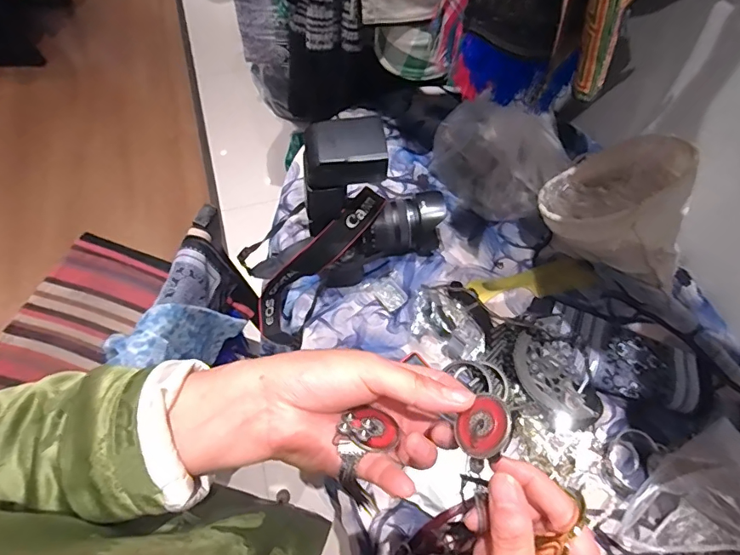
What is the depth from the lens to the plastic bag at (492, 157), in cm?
77.7
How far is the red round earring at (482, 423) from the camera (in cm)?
25.1
